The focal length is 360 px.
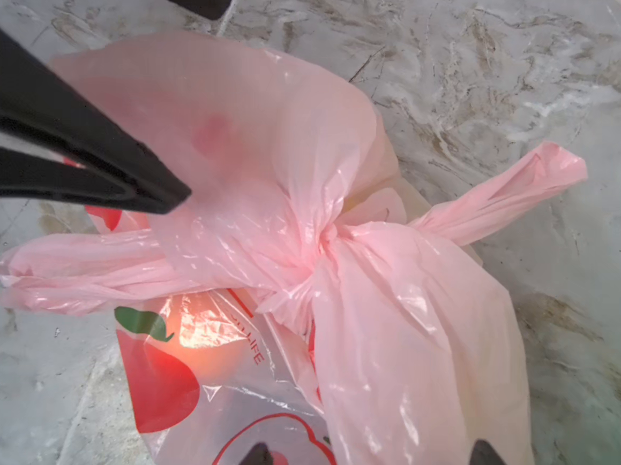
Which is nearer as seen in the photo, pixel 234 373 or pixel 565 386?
pixel 234 373

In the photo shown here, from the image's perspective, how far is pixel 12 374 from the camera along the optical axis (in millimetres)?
256

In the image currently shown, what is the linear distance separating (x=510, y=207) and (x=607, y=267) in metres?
0.18

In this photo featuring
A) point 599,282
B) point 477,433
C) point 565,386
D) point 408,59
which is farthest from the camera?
point 408,59

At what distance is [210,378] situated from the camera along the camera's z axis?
0.591 ft

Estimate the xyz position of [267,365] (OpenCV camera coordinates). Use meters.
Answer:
(-0.019, 0.059, 0.173)

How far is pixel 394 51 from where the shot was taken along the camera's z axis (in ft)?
1.18

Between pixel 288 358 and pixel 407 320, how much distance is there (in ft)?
0.20

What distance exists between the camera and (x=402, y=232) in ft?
0.43

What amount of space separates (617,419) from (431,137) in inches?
9.72

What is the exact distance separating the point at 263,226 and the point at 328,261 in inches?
1.11

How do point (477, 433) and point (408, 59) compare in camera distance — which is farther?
point (408, 59)

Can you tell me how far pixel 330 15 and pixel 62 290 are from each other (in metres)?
0.34

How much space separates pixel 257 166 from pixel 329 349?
0.07 m

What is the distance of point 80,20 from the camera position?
388mm

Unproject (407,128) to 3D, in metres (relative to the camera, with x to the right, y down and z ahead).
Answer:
(0.089, -0.087, 0.318)

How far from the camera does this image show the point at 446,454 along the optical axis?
0.10 meters

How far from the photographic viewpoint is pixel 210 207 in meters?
0.14

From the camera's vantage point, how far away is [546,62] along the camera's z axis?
0.34 metres

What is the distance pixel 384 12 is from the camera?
1.251 ft

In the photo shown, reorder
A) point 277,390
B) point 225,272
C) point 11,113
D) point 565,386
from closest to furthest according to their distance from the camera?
point 11,113
point 225,272
point 277,390
point 565,386

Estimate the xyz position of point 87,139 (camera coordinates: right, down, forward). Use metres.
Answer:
(-0.049, -0.019, 0.092)

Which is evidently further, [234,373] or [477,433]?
[234,373]
